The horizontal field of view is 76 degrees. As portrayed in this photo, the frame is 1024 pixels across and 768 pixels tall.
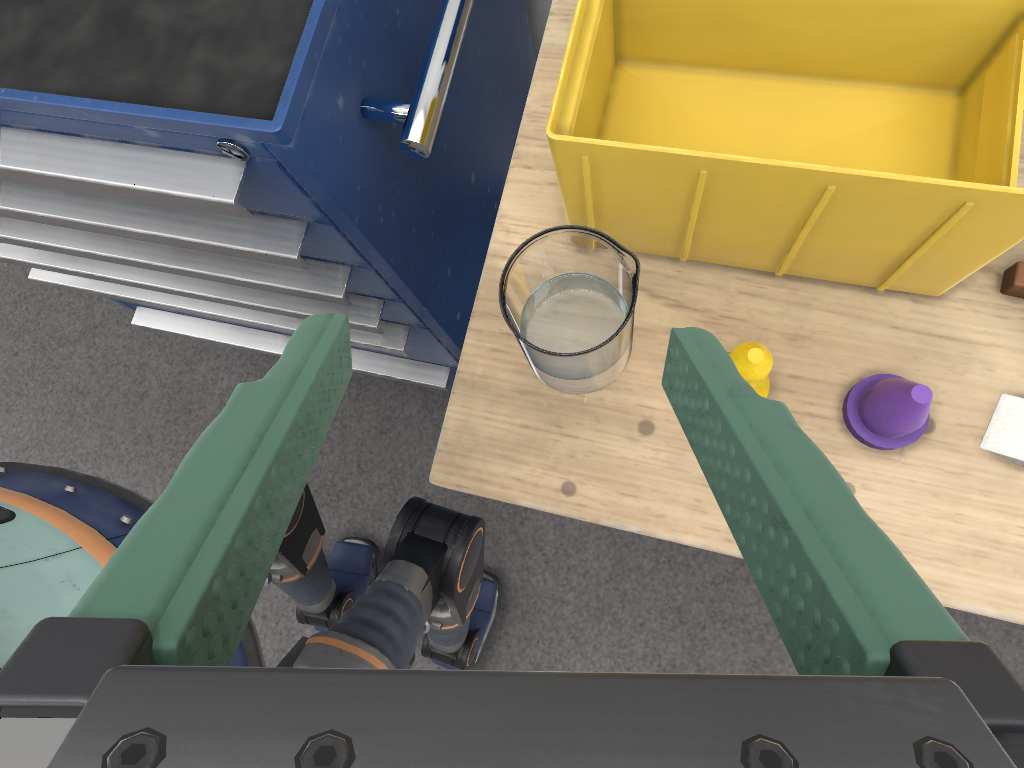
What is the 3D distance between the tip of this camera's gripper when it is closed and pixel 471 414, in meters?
0.26

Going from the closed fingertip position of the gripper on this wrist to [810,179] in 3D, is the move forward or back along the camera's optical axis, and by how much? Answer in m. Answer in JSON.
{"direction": "forward", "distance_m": 0.133}

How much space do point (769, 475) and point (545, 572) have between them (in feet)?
3.95

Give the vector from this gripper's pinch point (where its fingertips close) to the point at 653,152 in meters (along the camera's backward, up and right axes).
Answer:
(-0.141, 0.101, 0.068)

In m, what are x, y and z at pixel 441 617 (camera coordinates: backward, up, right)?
(-0.922, -0.331, -0.100)

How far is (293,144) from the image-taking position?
0.43 meters

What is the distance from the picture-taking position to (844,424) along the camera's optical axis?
38.4 centimetres

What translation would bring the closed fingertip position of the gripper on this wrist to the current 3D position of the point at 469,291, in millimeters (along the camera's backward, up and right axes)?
(-703, 115, -56)

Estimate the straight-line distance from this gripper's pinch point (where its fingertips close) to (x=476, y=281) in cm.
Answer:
73.9

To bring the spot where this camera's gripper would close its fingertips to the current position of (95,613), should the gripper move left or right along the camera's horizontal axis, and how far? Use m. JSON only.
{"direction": "left", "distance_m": 0.049}

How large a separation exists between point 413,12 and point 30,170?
1.075ft

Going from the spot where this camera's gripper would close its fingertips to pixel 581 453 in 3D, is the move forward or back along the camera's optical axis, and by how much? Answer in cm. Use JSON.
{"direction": "forward", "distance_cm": 23.6}

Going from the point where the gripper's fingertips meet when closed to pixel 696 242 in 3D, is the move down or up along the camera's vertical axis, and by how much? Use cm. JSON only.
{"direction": "up", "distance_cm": 7.7}

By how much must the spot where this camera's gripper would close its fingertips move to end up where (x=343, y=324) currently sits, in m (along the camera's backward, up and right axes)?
(0.011, 0.006, -0.040)

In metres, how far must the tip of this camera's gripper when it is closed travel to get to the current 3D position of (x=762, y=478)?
0.08

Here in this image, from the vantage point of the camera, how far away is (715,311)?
41.2cm

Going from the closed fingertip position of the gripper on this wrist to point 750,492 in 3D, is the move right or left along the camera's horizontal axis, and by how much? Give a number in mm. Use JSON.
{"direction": "right", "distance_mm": 42}

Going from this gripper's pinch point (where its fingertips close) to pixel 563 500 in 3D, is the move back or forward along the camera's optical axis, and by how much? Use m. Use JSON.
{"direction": "forward", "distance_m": 0.232}

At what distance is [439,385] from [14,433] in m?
1.17

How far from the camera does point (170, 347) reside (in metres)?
1.51
